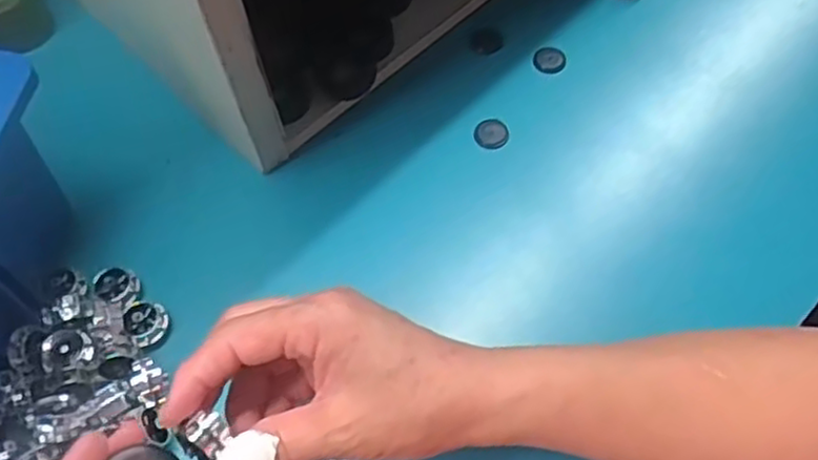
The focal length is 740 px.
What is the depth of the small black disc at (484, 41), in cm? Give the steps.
Opposite edges: (468, 42), (503, 42)
Actual span: about 2.4 cm
Apparent span = 503 - 468 = 35 px
Distance from the camera = focal length * actual span / apparent span = 740 * 2.4 / 35 = 50.7 cm
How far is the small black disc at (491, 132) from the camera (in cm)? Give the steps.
Opposite edges: (473, 134), (509, 134)
Actual span: about 2.2 cm
Apparent span = 509 - 473 = 36 px
Distance from the camera = focal length * actual span / apparent span = 740 * 2.2 / 36 = 45.2 cm
